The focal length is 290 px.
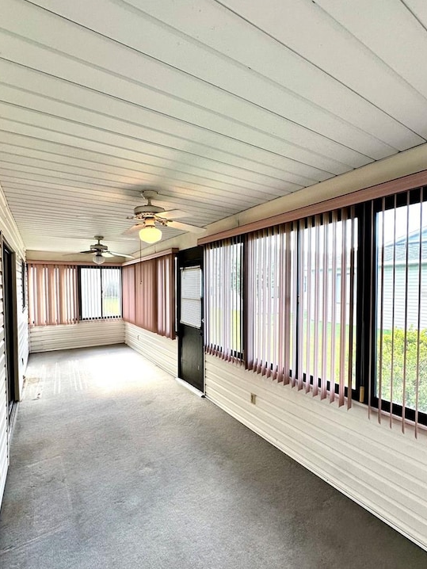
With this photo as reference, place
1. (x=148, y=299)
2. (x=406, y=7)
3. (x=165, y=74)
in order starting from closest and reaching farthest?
(x=406, y=7)
(x=165, y=74)
(x=148, y=299)

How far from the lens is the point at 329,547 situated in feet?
5.86

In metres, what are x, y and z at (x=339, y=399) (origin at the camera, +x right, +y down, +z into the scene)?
(0.96, 0.89, 2.23)

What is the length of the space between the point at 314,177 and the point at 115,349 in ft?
21.1

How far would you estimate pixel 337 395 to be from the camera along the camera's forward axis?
7.48 feet

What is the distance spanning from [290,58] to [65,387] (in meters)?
5.03

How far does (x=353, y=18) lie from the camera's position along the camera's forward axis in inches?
38.9

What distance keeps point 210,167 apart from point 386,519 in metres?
2.80

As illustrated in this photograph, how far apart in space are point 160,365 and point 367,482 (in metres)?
4.24

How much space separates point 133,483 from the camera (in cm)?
232

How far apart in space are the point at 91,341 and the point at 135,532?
642cm

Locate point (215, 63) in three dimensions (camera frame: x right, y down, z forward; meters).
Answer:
(0.00, -0.87, 1.18)

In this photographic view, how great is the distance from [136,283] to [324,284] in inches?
208

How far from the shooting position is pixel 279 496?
2.22m

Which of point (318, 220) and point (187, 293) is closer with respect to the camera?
point (318, 220)

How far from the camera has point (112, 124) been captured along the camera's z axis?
158 cm

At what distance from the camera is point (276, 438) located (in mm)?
2938

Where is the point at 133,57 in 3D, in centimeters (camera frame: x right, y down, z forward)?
(-31, -86, 113)

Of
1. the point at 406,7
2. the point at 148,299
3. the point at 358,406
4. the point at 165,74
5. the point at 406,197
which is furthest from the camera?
the point at 148,299

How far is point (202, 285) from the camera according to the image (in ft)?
13.6

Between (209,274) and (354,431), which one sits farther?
(209,274)

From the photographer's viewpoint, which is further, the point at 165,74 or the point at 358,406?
the point at 358,406

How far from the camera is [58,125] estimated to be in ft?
5.16
